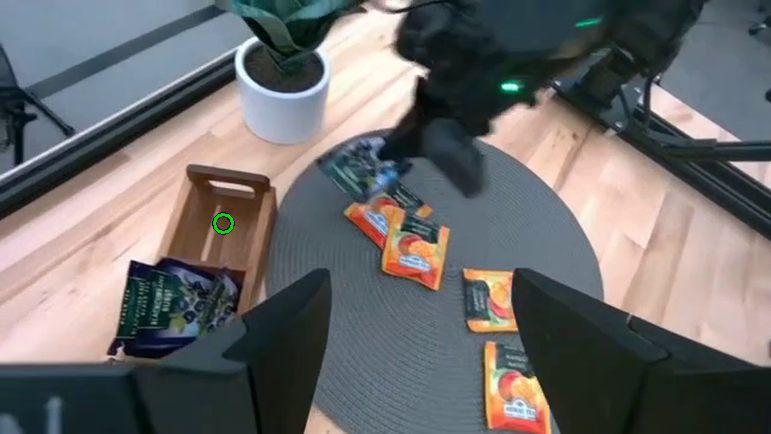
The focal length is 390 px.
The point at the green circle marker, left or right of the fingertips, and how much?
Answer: 16.9 centimeters to the left
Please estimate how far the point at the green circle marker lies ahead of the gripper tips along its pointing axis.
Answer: 25.2 centimeters
